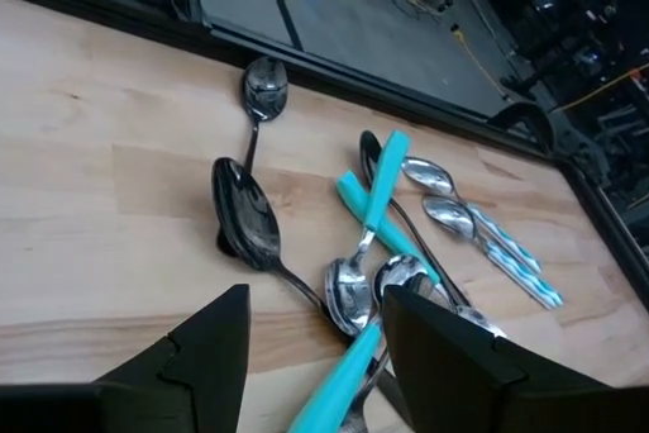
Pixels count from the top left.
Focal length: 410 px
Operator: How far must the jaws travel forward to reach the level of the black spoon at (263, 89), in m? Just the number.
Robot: 0.211
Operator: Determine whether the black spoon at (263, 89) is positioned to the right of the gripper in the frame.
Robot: No
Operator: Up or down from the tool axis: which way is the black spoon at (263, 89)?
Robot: up
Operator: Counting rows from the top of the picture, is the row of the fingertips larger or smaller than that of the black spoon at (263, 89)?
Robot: Larger
